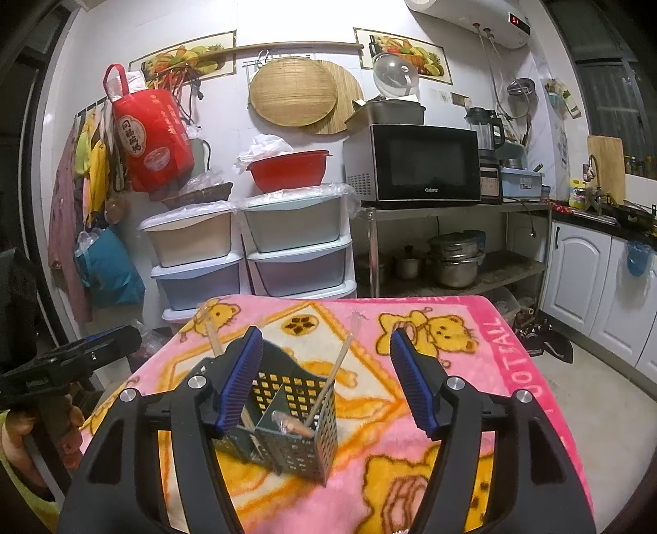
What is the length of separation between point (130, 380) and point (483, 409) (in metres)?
0.60

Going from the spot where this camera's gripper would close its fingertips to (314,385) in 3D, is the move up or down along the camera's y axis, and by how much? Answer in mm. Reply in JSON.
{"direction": "down", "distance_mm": 87}

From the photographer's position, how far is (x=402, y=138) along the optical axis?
0.70 metres

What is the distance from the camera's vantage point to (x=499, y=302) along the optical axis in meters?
1.05

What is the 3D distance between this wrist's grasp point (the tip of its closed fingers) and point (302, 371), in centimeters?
14.1

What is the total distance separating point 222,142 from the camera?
92.1 centimetres

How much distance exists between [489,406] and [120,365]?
165.0 cm

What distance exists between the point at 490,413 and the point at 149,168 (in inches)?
41.08

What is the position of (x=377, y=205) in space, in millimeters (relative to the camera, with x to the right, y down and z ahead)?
(173, -217, 813)

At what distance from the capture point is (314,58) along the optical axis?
0.87m

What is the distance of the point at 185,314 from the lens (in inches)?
30.35

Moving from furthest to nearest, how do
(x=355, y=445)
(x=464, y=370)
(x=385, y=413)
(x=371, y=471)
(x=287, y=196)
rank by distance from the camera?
(x=287, y=196) > (x=464, y=370) > (x=385, y=413) > (x=355, y=445) > (x=371, y=471)

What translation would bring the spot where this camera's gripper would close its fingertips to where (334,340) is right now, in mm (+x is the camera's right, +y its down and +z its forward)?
(16, 108, 375)

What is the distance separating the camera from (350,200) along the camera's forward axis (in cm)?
79.4

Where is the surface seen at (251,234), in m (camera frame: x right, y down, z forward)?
(-0.237, -0.114, 0.780)

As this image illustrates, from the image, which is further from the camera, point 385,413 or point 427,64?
point 427,64

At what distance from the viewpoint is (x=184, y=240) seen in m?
0.72

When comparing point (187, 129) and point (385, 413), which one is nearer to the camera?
point (385, 413)

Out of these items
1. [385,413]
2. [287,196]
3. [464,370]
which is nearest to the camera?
[385,413]

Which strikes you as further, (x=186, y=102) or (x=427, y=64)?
(x=427, y=64)

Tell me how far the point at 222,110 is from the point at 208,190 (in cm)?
46.8

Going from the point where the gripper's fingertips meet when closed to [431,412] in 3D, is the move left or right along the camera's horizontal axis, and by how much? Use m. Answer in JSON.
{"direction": "right", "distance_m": 0.034}

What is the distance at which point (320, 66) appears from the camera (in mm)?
870

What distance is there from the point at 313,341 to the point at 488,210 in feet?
2.84

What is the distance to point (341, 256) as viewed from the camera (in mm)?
847

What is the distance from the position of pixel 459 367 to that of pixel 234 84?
1.27 meters

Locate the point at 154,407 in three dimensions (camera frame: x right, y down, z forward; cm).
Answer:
(-6.1, 4.9, 6.4)
